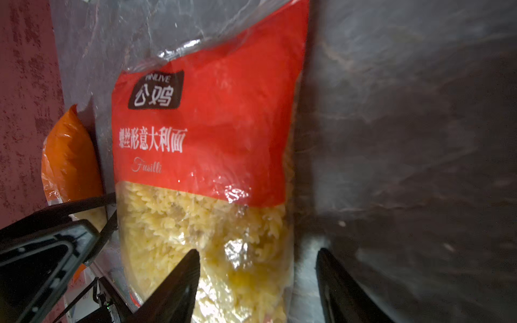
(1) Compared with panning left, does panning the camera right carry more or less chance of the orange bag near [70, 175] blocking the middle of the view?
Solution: less
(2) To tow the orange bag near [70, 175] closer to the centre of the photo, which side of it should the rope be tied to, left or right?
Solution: right
